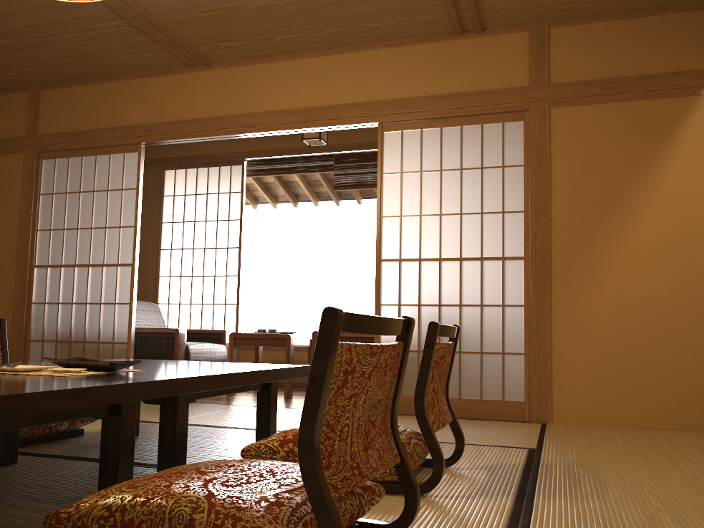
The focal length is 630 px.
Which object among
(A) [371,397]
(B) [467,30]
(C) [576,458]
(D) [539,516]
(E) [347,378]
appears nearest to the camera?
(E) [347,378]

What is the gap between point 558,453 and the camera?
2.75 metres

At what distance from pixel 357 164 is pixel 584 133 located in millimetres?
2694

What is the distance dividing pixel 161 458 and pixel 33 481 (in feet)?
1.38

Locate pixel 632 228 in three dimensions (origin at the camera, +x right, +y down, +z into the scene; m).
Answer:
(1.65, -0.21, 3.74)

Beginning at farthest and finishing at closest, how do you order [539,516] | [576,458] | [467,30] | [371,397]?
[467,30] > [576,458] > [539,516] > [371,397]

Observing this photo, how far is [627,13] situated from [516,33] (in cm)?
65

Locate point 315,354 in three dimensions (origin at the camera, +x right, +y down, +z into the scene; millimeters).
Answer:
(-68, 168, 1178)

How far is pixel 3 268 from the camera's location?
17.0ft

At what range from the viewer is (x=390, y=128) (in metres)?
4.32

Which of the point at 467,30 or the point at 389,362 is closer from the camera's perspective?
the point at 389,362

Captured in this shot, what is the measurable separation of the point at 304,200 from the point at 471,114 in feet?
14.3

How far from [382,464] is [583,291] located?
2.75m

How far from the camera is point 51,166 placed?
28.9 ft

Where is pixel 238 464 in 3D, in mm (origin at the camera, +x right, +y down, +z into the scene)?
(-286, 504, 1588)

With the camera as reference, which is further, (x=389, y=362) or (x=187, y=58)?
(x=187, y=58)

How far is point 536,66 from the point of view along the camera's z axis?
402cm

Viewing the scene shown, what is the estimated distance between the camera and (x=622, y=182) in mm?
3789

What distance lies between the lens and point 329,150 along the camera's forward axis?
20.5 feet

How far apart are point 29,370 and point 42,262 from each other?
24.3ft

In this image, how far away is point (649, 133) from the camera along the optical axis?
3.77 meters

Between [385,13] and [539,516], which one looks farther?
[385,13]

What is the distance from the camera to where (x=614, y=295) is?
12.2 ft
